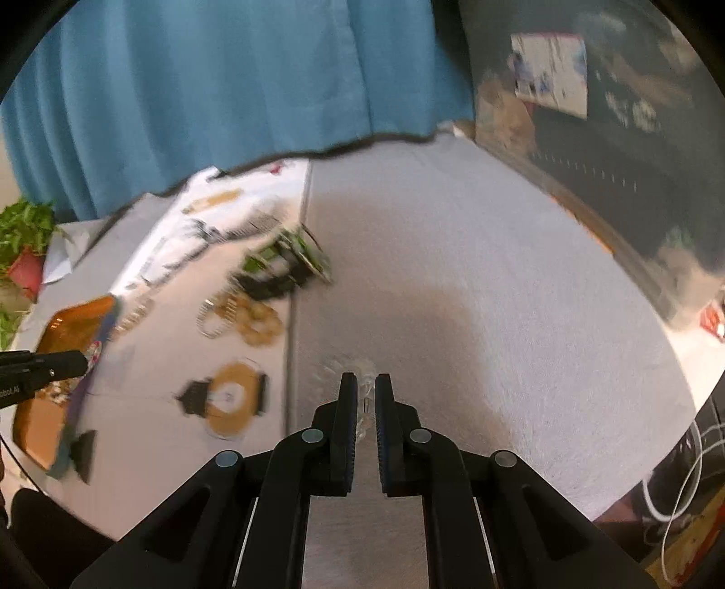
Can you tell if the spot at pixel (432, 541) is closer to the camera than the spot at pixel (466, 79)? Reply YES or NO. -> YES
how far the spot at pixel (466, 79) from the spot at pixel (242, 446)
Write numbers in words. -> Twenty-eight inches
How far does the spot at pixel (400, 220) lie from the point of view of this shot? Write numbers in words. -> Twelve inches
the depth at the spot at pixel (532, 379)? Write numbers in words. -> Six inches
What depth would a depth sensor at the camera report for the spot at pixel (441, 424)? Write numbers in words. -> Six inches
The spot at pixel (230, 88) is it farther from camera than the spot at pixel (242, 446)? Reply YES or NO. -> YES
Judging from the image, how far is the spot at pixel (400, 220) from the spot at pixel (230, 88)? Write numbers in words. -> Seventeen inches
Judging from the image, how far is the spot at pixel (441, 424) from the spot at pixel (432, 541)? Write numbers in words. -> Five inches
